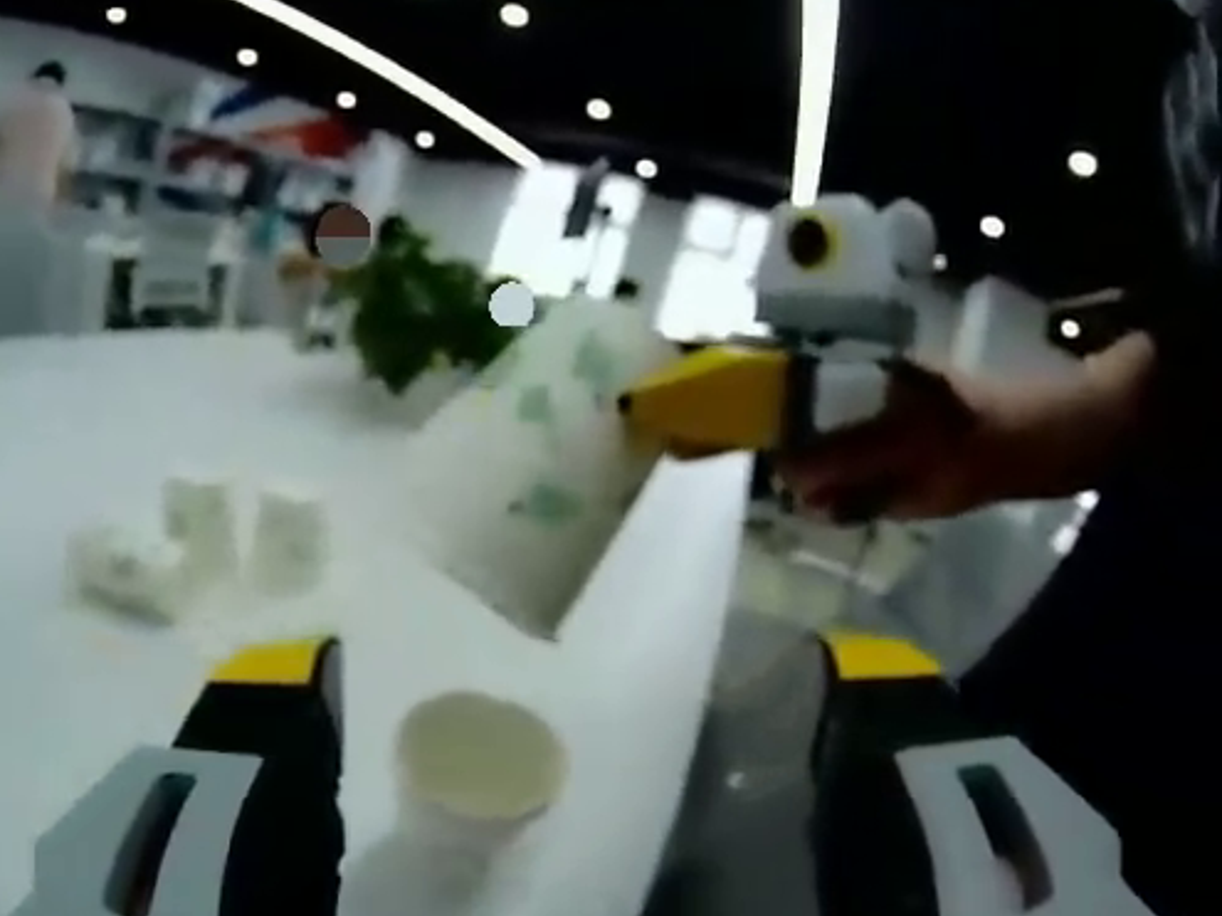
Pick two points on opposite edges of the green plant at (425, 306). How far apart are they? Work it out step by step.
Physical size ≈ 24.0 cm
Edges: (368, 373), (463, 263)
Size in the image = sqrt((463 - 368)^2 + (373 - 263)^2) = 145 px
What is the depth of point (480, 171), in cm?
580.4
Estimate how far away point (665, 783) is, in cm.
28.9
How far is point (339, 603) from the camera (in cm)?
38.0
